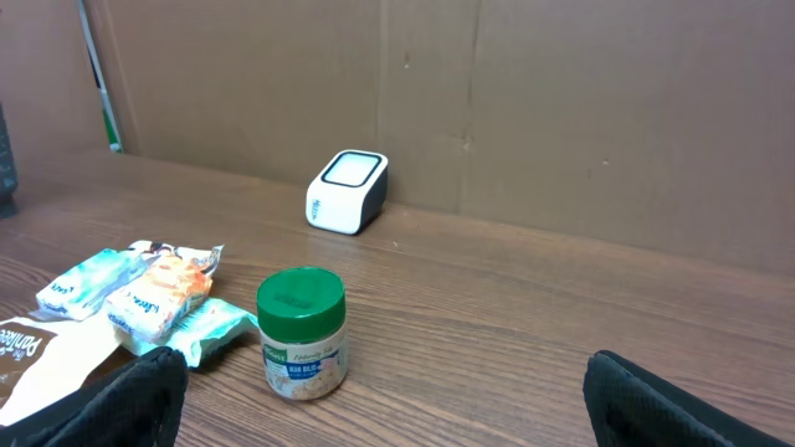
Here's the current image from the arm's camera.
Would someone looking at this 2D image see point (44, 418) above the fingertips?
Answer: No.
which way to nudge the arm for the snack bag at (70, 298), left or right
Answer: Left.
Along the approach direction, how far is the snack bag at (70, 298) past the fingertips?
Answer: Approximately 20.5 cm.
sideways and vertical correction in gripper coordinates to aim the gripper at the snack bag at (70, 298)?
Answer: Left: 27.5 cm, down: 12.7 cm.
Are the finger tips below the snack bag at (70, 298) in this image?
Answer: Yes.
